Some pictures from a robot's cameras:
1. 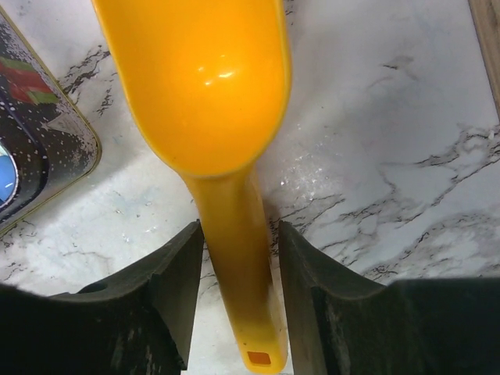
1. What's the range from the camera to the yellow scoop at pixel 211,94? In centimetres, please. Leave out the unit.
10.0
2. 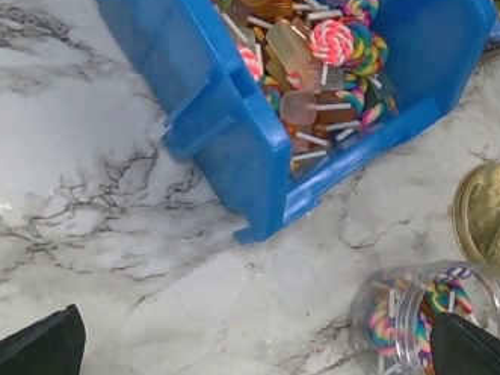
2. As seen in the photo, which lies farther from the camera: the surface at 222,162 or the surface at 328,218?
surface at 328,218
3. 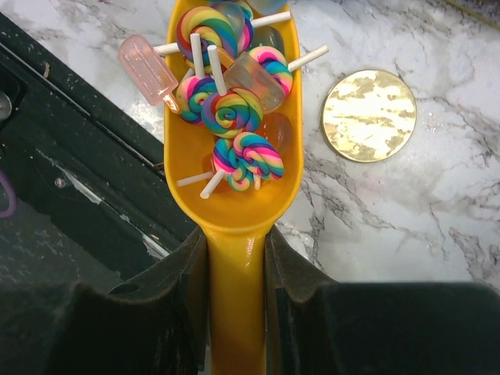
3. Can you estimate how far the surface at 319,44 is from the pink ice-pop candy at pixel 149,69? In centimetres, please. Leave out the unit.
20.7
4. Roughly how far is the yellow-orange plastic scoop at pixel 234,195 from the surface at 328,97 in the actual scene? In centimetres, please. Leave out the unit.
18.1
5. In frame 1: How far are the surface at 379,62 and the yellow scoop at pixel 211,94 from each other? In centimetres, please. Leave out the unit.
8.6
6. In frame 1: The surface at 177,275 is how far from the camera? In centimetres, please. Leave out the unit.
9.7
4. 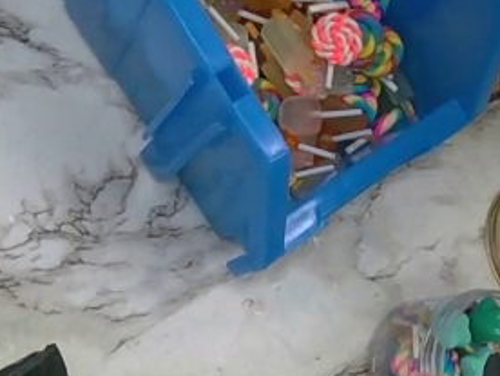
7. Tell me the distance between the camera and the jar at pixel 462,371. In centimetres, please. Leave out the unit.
34.0
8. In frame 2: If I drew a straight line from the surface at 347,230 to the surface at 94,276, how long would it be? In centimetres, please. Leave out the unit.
16.0
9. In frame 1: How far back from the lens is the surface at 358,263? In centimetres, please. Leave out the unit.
16.3
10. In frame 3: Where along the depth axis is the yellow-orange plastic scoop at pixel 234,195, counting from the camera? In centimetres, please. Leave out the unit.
14.0
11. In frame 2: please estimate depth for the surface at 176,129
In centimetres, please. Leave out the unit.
31.1
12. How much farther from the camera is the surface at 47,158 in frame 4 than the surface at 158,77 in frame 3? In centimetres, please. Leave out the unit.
21.4
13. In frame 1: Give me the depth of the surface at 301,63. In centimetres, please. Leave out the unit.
13.8
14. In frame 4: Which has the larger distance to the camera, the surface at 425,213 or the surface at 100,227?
surface at 425,213
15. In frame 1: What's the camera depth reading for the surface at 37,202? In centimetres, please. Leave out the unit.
11.7
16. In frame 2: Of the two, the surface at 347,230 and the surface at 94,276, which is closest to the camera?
surface at 94,276
